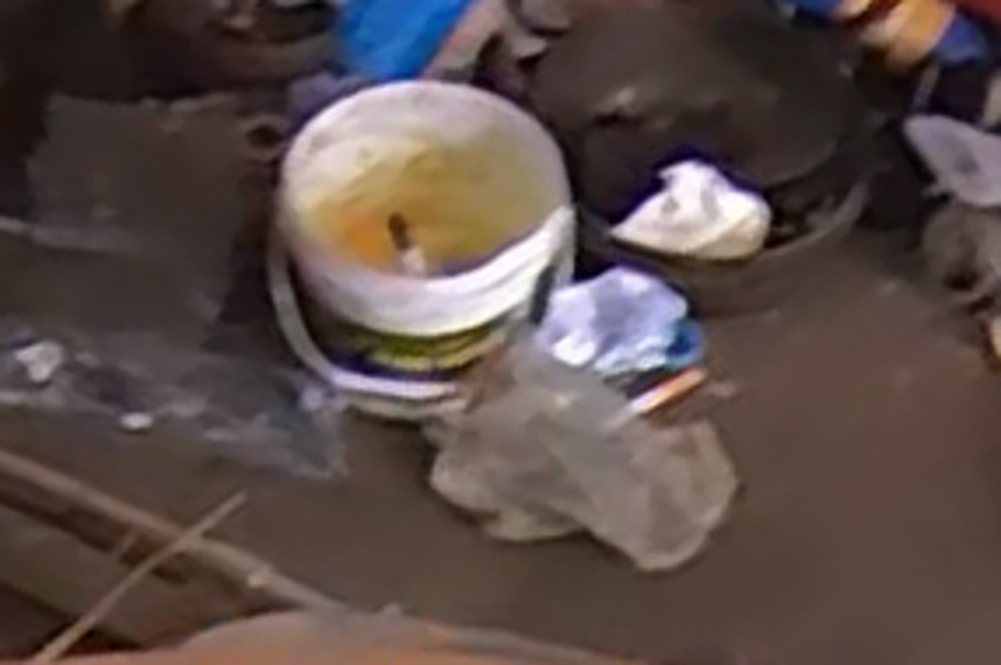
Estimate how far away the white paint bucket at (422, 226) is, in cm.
142.4
